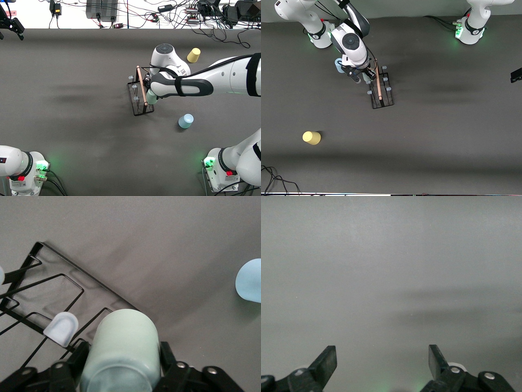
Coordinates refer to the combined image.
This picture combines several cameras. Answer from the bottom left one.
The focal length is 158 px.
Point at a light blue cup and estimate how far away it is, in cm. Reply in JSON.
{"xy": [249, 279], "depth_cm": 25.7}
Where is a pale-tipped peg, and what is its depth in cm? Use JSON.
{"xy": [61, 328], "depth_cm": 13.0}
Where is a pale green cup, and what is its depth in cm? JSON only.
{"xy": [122, 351], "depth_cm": 11.1}
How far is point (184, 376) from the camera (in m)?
0.099
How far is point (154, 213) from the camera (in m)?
0.248
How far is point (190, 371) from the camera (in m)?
0.108
